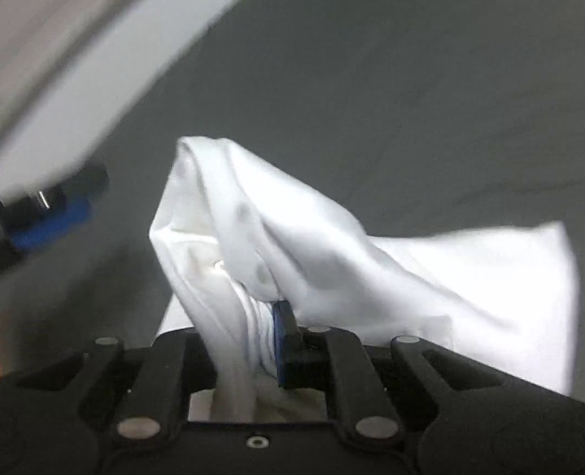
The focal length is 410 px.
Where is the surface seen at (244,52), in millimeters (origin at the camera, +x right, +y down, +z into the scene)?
(-61, -243, 496)

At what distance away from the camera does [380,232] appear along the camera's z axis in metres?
0.283

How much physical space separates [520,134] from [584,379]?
179 mm

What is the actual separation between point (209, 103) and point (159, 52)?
0.612 ft

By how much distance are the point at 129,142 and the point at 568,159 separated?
1.650 feet

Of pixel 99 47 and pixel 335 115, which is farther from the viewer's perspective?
pixel 99 47

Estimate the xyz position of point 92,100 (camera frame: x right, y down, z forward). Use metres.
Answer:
(-0.294, -0.202, 0.529)

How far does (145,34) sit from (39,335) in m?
0.452

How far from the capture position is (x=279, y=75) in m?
0.432

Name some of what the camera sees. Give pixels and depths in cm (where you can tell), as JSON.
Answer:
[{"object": "white garment", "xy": [388, 269]}, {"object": "dark grey bed sheet", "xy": [443, 67], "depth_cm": 33.0}]

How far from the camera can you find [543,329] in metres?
0.194

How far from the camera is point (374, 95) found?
0.351 meters

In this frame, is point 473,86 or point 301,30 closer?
point 473,86

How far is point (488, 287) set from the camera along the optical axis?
22.1 centimetres

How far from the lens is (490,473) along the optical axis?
0.150 feet

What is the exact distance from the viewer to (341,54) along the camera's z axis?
40.1 cm

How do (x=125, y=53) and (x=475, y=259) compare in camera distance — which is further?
(x=125, y=53)

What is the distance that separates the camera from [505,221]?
0.242 meters
